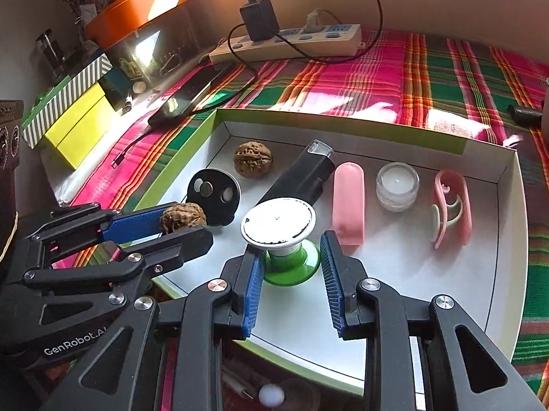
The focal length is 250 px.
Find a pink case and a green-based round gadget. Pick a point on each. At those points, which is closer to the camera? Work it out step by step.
Pink case: at (349, 197), depth ≈ 13.4 cm
Green-based round gadget: at (277, 226), depth ≈ 10.5 cm
Comparison: 10.5 < 13.4
Closer: green-based round gadget
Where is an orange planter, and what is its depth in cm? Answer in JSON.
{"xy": [150, 1], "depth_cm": 32.7}
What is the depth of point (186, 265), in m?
0.158
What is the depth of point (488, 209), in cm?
12.3
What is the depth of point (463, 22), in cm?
26.5
